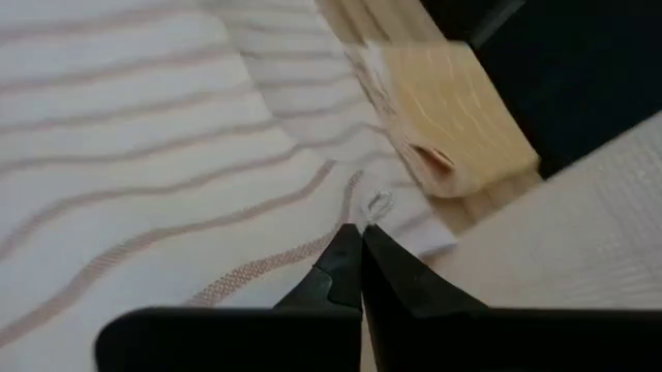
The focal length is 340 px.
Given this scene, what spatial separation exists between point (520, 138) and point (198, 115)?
0.395 m

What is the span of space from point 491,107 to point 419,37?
143 millimetres

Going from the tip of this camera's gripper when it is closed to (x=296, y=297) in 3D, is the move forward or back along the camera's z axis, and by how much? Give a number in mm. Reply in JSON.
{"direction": "back", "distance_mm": 48}

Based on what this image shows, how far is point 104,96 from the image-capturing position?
0.607ft

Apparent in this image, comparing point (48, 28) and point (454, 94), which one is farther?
point (454, 94)

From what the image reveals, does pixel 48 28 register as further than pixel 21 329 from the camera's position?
Yes

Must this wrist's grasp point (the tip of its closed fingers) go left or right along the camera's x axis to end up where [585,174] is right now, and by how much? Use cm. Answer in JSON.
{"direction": "right", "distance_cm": 12.5}

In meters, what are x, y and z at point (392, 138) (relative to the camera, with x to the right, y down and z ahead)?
(0.059, -0.046, 0.321)

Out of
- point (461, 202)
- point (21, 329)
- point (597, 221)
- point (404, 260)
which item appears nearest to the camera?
point (404, 260)

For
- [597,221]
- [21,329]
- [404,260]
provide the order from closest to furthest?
1. [404,260]
2. [21,329]
3. [597,221]

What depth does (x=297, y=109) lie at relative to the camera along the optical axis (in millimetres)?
290

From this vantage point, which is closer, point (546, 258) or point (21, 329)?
point (21, 329)

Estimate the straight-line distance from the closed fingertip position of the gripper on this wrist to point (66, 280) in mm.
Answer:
127

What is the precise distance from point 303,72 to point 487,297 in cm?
24.2

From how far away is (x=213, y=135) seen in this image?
0.192 meters

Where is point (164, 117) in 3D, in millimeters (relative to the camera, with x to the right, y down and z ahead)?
(-94, -40, 190)

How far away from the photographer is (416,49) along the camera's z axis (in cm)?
38.9

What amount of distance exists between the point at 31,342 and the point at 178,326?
14.3 centimetres

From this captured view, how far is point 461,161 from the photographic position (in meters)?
0.312

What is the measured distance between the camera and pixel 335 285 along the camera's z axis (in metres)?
0.066

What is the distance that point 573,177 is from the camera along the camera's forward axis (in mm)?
181

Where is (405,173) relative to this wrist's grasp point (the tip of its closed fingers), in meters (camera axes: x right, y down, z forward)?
(0.060, -0.032, 0.205)

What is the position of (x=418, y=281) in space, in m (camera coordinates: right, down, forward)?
(0.018, 0.019, 0.067)

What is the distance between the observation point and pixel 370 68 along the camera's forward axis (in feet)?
1.079

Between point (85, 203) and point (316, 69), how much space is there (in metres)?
0.233

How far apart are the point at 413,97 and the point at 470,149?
0.267ft

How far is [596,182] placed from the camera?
6.75 inches
